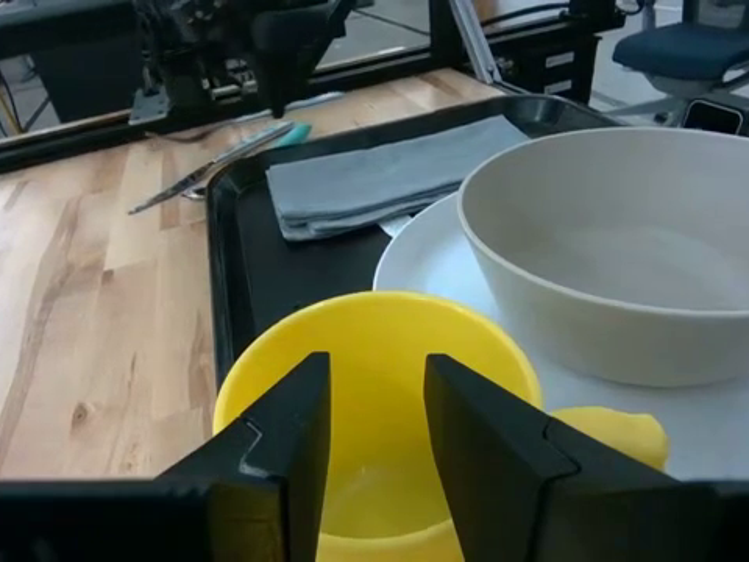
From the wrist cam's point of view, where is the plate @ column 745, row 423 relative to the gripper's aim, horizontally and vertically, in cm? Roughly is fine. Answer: 16 to the right, 7 down
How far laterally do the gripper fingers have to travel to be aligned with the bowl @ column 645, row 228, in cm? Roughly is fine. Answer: 17 to the right
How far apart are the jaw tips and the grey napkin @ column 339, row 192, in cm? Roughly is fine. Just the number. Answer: 32
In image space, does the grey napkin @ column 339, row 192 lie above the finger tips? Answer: yes
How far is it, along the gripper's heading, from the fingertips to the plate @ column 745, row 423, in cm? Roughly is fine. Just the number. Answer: 8
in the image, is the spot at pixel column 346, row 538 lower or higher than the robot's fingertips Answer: lower
